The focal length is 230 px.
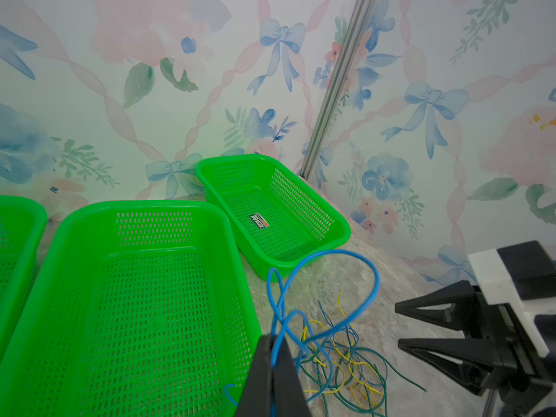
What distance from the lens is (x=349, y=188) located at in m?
0.818

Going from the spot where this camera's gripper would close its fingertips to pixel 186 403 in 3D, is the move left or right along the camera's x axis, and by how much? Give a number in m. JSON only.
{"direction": "left", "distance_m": 0.123}

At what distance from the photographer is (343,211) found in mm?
853

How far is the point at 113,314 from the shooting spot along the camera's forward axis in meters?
0.364

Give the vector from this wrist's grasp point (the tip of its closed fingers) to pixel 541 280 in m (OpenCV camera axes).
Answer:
(0.187, -0.004, 0.073)

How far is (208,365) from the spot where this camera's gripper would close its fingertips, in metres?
0.321

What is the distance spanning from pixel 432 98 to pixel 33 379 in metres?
0.844

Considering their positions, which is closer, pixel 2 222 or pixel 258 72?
pixel 2 222

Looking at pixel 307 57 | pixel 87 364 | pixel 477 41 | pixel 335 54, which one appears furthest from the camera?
pixel 335 54

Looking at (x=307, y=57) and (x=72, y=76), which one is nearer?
(x=72, y=76)

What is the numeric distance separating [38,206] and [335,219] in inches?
22.42

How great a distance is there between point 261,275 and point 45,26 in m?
0.508

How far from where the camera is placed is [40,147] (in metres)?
0.407

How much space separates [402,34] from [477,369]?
697 millimetres

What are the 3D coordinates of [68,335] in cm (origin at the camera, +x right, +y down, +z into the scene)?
(-27.9, 15.8, 30.2)

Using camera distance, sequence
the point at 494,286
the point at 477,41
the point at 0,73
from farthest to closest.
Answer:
the point at 477,41
the point at 0,73
the point at 494,286

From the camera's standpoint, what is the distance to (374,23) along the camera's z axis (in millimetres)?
660

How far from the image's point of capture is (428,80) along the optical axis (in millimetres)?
591

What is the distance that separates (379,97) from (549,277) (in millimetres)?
636

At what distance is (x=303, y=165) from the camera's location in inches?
36.68

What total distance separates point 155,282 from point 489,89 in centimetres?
77.4

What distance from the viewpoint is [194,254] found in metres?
0.487

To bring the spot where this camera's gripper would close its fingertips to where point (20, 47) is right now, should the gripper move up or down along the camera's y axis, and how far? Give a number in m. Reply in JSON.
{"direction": "up", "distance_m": 0.272}

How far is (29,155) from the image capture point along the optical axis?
0.403 meters

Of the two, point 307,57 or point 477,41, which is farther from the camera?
point 307,57

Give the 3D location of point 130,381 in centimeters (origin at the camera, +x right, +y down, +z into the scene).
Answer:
(-19.9, 21.8, 30.6)

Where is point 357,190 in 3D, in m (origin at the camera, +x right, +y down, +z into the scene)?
(0.267, -0.055, 0.796)
